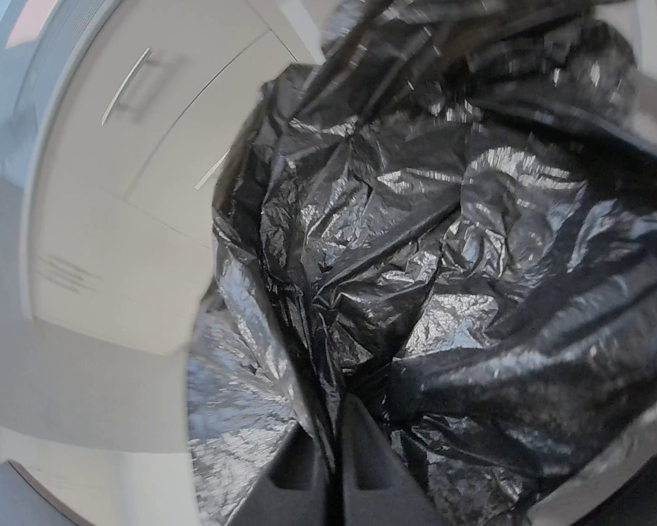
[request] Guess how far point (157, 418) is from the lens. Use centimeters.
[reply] 78.8 centimeters
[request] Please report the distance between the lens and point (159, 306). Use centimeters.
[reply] 71.6 centimeters
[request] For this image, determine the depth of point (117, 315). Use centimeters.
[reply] 68.7 centimeters
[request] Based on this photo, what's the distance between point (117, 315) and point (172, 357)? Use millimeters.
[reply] 448 millimeters
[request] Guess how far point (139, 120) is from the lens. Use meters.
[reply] 0.318 meters
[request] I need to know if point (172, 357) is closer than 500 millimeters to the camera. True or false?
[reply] False
